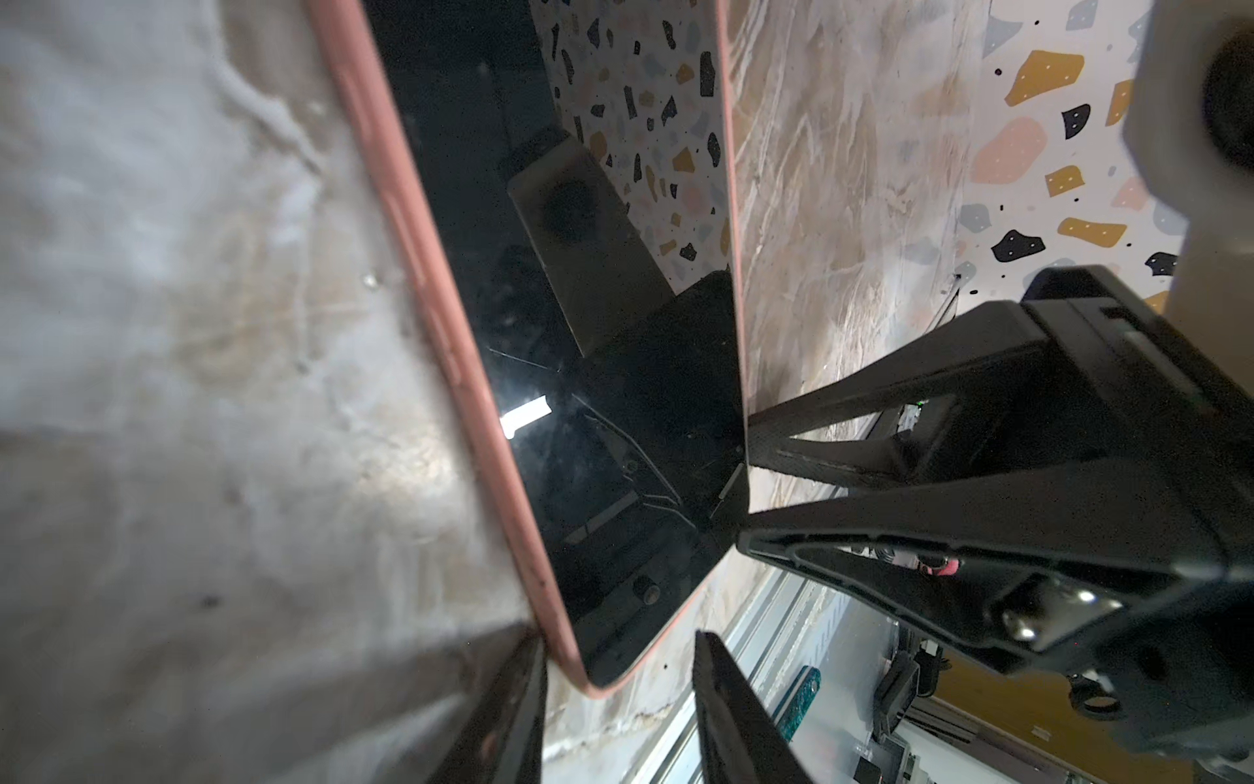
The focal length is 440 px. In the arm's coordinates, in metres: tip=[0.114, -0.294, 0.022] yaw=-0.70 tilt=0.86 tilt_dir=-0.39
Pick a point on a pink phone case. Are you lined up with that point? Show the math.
Pink phone case: pixel (376, 132)
Going straight down, the gripper lands at: (591, 651)
Offset right in the image ≈ -0.034 m
Offset up in the image ≈ 0.089 m
Image right, in the arm's axes = (cos(yaw), sin(yaw)) = (cos(-0.70), sin(-0.70)) = (0.765, -0.644)
Image up, in the arm's axes = (-sin(yaw), cos(yaw)) = (0.644, 0.765)
Move = offset right × image right + offset up × image up = -0.034 × (0.765, -0.644) + 0.089 × (0.644, 0.765) = (0.031, 0.090) m
Target = tip + move = (0.114, -0.294) + (0.031, 0.090) = (0.145, -0.204) m
Distance to move = √(0.031² + 0.090²) = 0.095 m
Lined up (within 0.02 m)? 0.095 ≥ 0.02, so no
